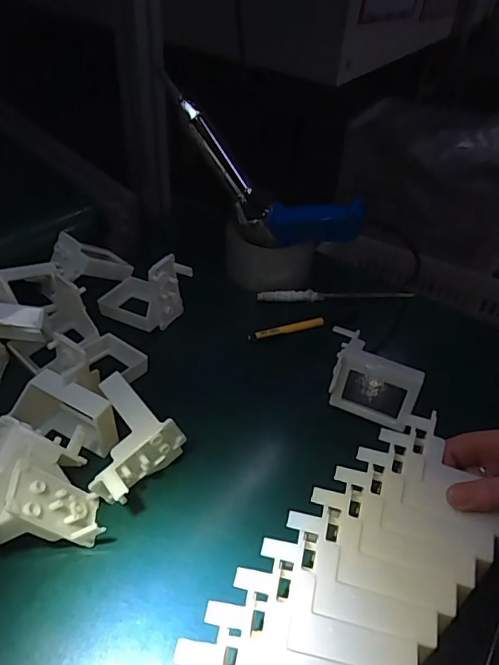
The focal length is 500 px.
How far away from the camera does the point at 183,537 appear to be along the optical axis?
377mm

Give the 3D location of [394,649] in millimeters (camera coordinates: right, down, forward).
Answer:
(81, 176, 275)

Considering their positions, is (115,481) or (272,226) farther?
(272,226)

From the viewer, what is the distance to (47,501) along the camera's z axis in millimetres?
351

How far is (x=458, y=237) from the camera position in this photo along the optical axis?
1328 mm

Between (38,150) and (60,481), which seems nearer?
(60,481)

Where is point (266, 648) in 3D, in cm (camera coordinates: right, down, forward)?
(1.0, 17.6, 27.5)

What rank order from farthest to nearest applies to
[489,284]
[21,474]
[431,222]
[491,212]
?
1. [431,222]
2. [491,212]
3. [489,284]
4. [21,474]

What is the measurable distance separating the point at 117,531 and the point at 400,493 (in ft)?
0.687

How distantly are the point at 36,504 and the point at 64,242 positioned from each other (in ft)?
1.032

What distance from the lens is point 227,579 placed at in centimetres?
35.5

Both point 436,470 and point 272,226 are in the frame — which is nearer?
point 436,470

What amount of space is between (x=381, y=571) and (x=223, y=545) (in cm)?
12.2

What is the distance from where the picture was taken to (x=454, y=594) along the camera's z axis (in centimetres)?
29.7

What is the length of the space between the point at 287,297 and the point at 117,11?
0.361 m

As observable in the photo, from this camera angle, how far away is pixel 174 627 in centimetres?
33.2

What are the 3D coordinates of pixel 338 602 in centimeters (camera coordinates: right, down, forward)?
(5.3, 16.0, 29.3)

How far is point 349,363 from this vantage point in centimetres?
44.5

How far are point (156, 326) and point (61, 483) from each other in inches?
8.21

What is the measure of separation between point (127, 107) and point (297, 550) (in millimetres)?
549

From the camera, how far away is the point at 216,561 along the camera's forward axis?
363 millimetres

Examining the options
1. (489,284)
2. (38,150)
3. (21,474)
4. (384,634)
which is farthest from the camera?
(489,284)

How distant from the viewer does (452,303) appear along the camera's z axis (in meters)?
0.934
